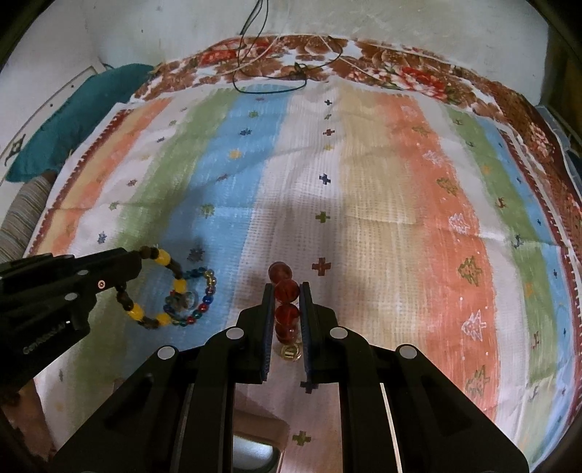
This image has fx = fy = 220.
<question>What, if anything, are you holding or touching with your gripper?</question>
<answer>A string of dark red beads appears to be at the tips of my gripper.</answer>
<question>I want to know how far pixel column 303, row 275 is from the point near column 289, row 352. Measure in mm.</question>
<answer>around 76 mm</answer>
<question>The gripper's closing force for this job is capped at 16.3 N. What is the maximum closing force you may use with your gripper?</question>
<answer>16.3 N</answer>
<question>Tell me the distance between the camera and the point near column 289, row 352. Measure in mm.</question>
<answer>around 181 mm</answer>
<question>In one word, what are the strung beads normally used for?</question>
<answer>Adornment</answer>
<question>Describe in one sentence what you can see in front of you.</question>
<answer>A black gripper is positioned over a colourful striped cloth with beaded jewellery near its fingers, while a dark cable and a floral border are visible at the far side.</answer>
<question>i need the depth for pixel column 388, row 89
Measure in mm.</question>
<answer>around 441 mm</answer>
